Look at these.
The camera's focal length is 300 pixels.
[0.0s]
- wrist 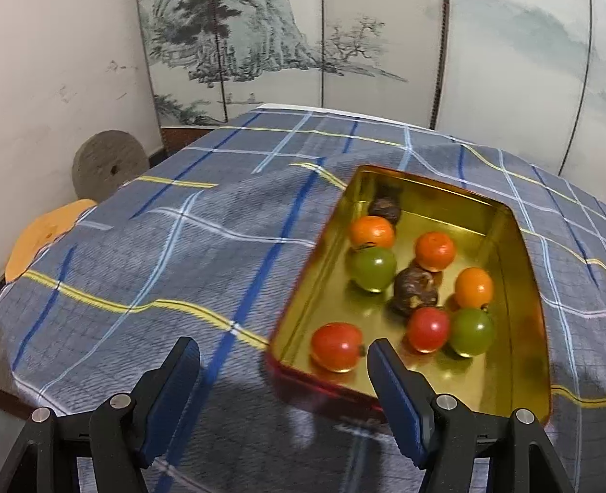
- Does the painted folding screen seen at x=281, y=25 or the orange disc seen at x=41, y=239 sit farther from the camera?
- the painted folding screen
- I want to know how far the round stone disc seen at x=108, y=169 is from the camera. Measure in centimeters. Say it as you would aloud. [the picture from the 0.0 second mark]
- one hundred twenty-four centimetres
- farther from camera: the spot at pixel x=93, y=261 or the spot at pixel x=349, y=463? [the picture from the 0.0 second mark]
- the spot at pixel x=93, y=261
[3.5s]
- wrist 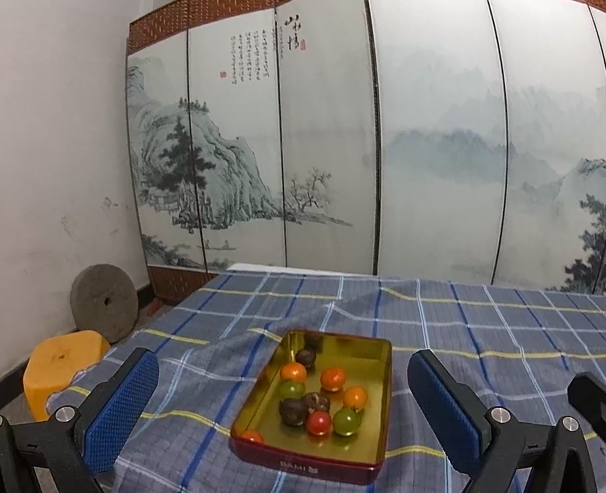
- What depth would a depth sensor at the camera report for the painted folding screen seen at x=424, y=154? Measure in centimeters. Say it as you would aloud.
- ninety-five centimetres
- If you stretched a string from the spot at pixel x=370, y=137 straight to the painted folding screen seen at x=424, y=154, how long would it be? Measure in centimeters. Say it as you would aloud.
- twenty-one centimetres
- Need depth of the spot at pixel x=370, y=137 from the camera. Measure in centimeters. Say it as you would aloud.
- one hundred one centimetres
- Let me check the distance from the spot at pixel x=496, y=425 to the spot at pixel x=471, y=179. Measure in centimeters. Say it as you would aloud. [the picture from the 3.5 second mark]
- one hundred six centimetres
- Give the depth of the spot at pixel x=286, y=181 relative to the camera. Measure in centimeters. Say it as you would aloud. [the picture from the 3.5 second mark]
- one hundred thirty-four centimetres
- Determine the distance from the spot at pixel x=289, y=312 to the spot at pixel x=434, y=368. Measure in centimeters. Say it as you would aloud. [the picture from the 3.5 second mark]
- fifty-five centimetres
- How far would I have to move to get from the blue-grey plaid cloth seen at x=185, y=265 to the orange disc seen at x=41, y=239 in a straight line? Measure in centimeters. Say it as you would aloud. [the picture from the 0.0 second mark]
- sixty centimetres
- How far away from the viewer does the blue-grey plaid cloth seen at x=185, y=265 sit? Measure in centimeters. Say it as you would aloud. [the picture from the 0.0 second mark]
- twenty-five centimetres
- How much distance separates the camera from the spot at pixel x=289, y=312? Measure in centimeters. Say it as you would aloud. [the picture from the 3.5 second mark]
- sixty-two centimetres
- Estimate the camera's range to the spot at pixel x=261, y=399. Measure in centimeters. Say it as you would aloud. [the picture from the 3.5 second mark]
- thirty-seven centimetres
